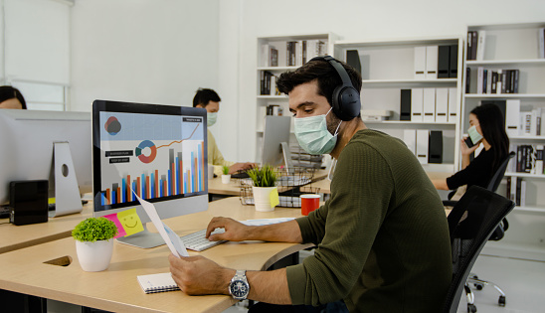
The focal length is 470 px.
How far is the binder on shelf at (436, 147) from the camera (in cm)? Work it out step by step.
Edges: (436, 130), (435, 163)
Real span ≈ 32.3 cm
Apparent span = √((436 - 435)² + (163 - 130)²) = 33 px
Distance from the camera = focal length × real span / apparent span = 470 × 32.3 / 33 = 460.0 cm
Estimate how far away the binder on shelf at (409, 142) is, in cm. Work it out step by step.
Edges: (413, 129), (414, 154)
Real span ≈ 24.7 cm
Apparent span = √((414 - 413)² + (154 - 129)²) = 25 px
Distance from the camera = focal length × real span / apparent span = 470 × 24.7 / 25 = 464.4 cm
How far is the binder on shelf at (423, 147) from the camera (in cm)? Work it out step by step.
Edges: (422, 129), (421, 163)
Real span ≈ 33.8 cm
Apparent span = √((422 - 421)² + (163 - 129)²) = 34 px
Distance from the camera = focal length × real span / apparent span = 470 × 33.8 / 34 = 467.2 cm
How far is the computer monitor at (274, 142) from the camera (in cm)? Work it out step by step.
Edges: (278, 116), (273, 166)
Real span ≈ 38.4 cm
Apparent span = √((278 - 273)² + (166 - 116)²) = 50 px
Distance from the camera = focal length × real span / apparent span = 470 × 38.4 / 50 = 361.0 cm
